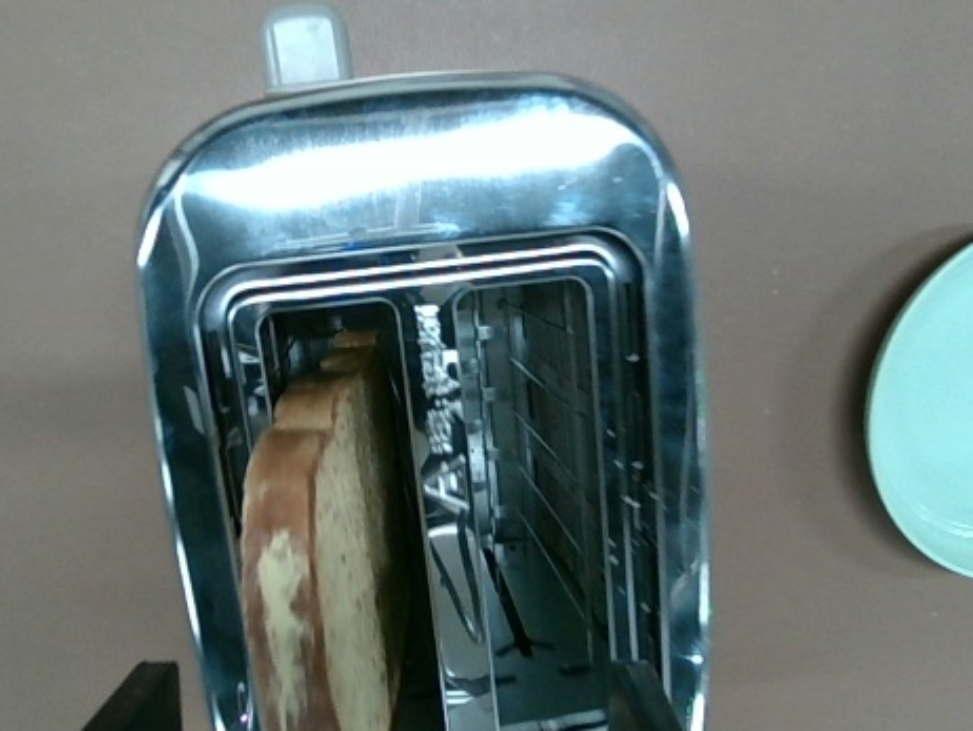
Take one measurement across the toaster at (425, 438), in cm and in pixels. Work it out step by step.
Real size ≈ 15.1 cm
Endpoints: (159, 445), (704, 431)
Apparent size = √((704 − 159)² + (445 − 431)²) = 545 px
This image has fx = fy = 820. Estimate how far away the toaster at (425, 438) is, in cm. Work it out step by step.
Distance = focal length × real size ÷ apparent size = 820 × 15.1 ÷ 545 = 22.7 cm
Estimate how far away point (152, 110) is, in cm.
36.7
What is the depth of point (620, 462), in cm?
23.2
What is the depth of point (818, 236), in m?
0.414
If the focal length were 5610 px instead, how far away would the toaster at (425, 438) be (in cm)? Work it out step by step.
Distance = focal length × real size ÷ apparent size = 5610 × 15.1 ÷ 545 = 155.4 cm
